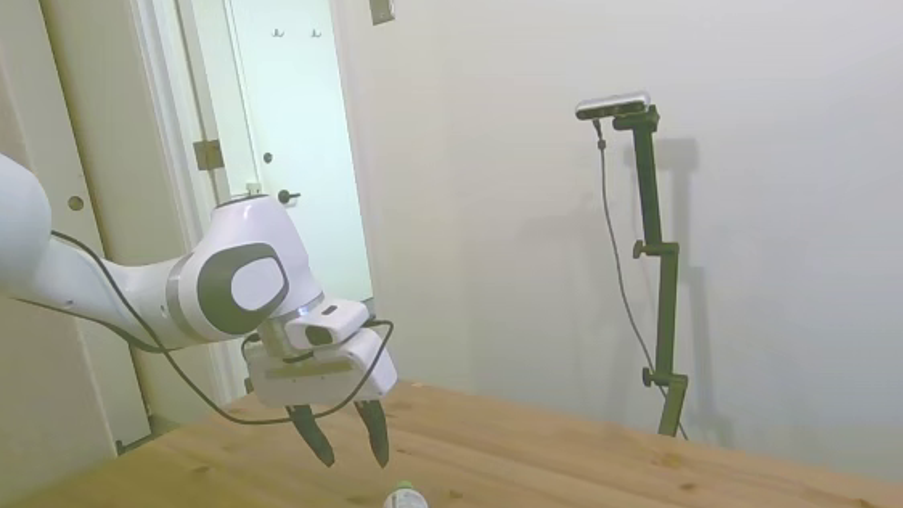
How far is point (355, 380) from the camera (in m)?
0.712
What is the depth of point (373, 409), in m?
0.744
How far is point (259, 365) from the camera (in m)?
0.780
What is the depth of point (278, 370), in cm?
77.1
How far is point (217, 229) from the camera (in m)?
0.655
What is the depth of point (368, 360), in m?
0.691
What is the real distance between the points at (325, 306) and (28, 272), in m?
0.308
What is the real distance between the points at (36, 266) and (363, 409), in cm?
37.3
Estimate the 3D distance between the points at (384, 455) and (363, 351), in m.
0.154
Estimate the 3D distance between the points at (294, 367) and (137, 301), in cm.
19.3
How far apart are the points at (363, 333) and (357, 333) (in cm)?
0.7
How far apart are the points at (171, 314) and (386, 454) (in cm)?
30.6
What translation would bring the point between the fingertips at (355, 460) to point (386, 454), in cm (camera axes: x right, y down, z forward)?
3.9, -1.5, -2.6
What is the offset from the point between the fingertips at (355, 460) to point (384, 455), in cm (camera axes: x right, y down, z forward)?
3.8, -1.4, -2.9
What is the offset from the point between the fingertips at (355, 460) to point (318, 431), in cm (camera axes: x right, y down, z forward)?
-4.8, -3.4, 1.0
